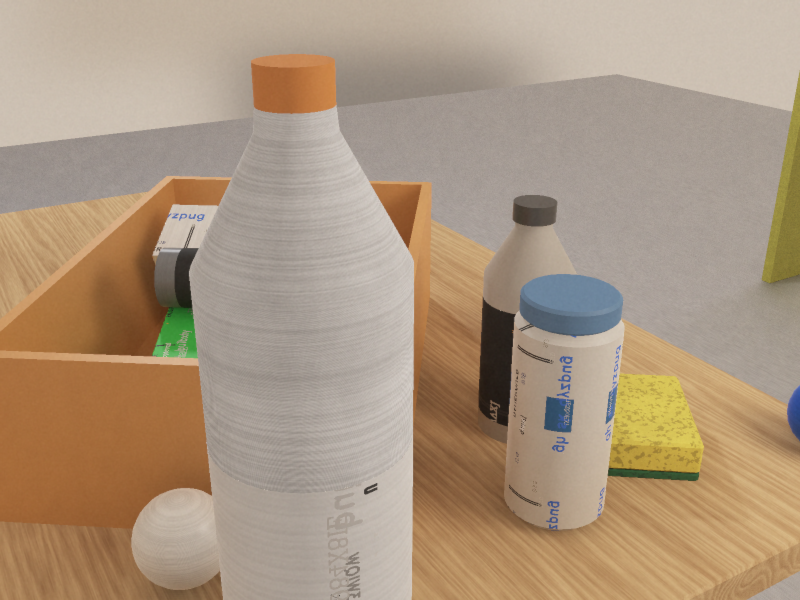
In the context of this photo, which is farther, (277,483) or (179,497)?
(179,497)

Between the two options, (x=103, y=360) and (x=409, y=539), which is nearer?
(x=409, y=539)

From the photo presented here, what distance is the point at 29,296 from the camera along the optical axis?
596mm

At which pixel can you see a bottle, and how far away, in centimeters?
(306, 358), 31.5 centimeters

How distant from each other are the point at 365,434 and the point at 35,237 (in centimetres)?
83.9

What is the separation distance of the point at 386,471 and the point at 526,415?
0.195m

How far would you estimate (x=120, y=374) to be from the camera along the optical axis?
1.683 ft

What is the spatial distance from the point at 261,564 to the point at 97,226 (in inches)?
32.30

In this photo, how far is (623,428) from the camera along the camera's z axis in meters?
0.613

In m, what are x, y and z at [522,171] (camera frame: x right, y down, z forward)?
(0.582, -0.611, 4.179)

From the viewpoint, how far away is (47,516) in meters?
0.561

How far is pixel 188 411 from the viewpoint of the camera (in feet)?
1.705

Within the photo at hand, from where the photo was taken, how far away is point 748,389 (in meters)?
0.721

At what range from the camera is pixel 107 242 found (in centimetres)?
70.5

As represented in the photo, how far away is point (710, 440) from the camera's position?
2.140 feet

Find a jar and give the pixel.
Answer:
[562, 399]

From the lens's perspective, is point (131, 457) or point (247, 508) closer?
point (247, 508)

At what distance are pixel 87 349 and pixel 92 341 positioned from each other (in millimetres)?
10

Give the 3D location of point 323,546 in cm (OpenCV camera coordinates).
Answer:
(-3.0, 9.8, 35.0)
